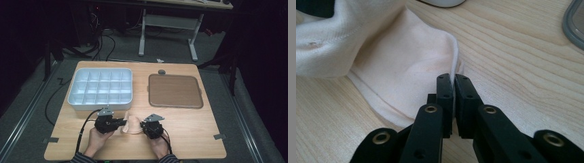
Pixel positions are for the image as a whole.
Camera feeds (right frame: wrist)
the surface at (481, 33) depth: 15 cm
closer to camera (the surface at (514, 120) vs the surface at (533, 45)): The surface at (514, 120)
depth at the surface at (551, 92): 11 cm
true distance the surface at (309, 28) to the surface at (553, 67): 18 cm
